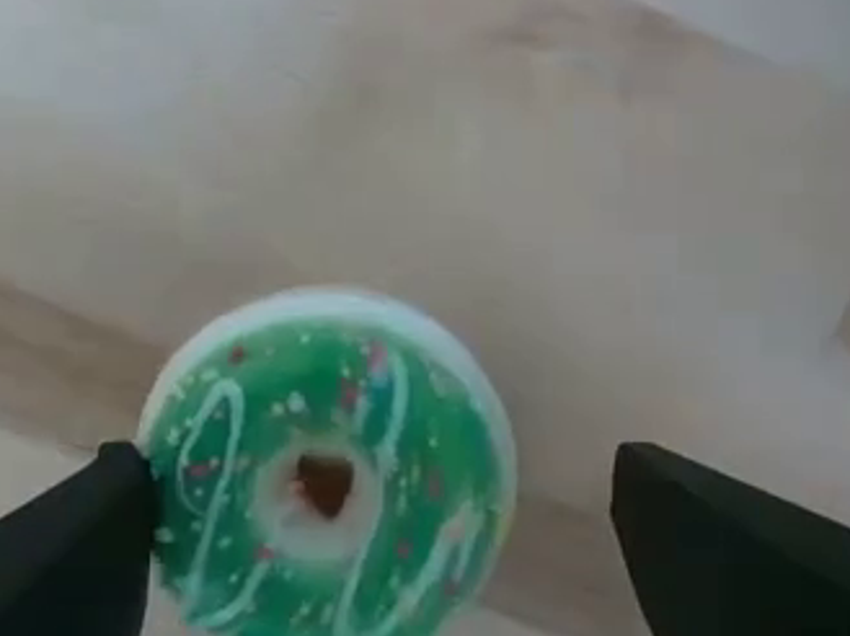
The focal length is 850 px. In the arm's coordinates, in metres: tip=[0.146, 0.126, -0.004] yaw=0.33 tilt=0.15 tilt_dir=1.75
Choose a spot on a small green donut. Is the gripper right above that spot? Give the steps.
Small green donut: at (326, 477)
Going straight down, the gripper lands at: (389, 478)
Gap right in the image ≈ -0.008 m
Gap up in the image ≈ 0.003 m
Image right, in the arm's axes = (cos(yaw), sin(yaw)) = (cos(0.33), sin(0.33)) = (0.946, 0.324)
Image up, in the arm's axes = (-sin(yaw), cos(yaw)) = (-0.324, 0.946)
Move = gap right * image right + gap up * image up = -0.008 * (0.946, 0.324) + 0.003 * (-0.324, 0.946) = (-0.009, 0.000) m
Goal = tip + move = (0.146, 0.126) + (-0.009, 0.000) = (0.137, 0.126) m
Length of the move = sqrt((-0.009)^2 + 0.000^2) = 0.009 m
Lined up (within 0.02 m)? 0.009 < 0.02, so yes
